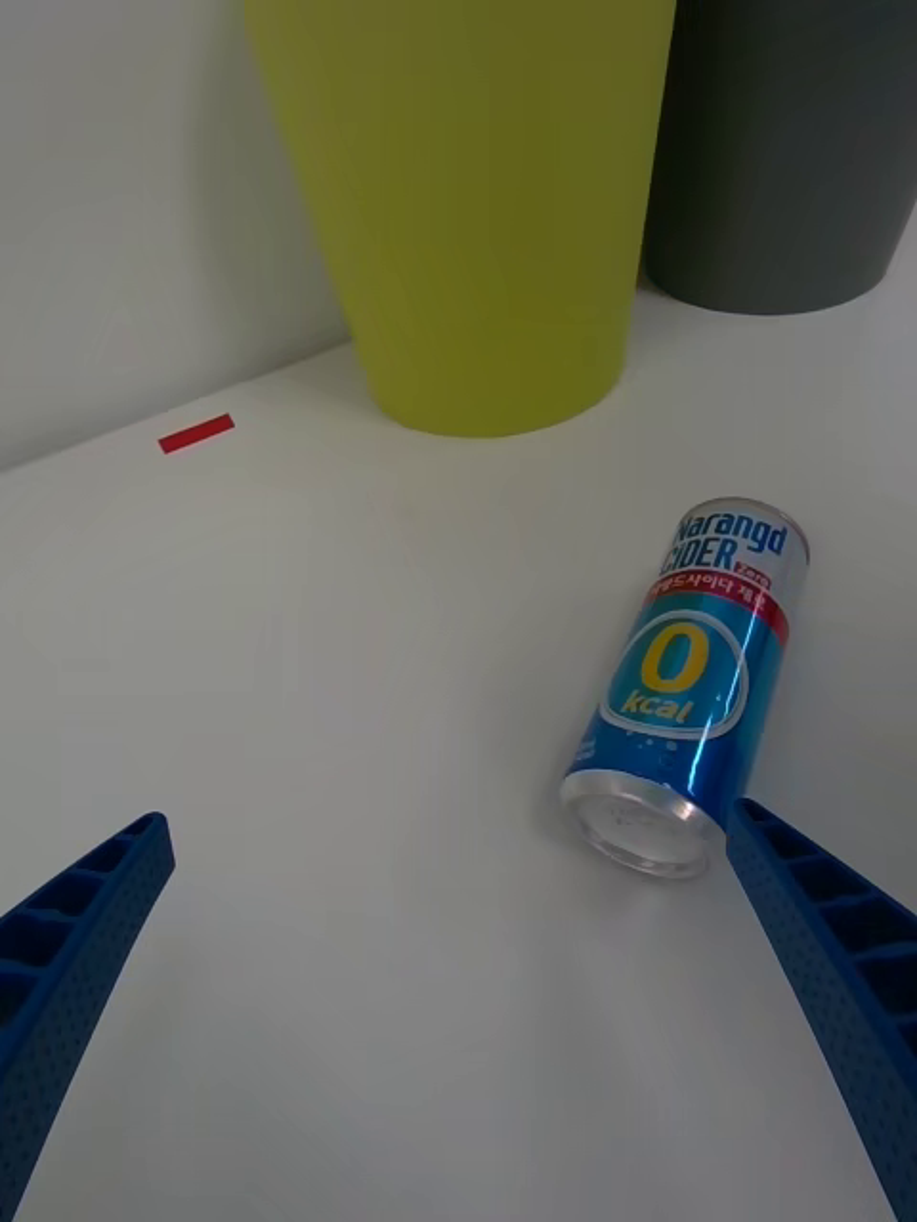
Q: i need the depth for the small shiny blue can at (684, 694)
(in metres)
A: It's roughly 0.228 m from the lens.
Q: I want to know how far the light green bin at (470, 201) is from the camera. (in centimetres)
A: The camera is 31.9 cm from the light green bin at (470, 201).
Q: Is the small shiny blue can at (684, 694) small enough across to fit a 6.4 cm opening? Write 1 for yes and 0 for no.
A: 1
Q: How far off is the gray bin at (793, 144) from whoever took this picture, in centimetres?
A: 40.1 cm, roughly.
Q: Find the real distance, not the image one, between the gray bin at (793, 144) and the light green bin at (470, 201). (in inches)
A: About 8.2 in, straight-line.
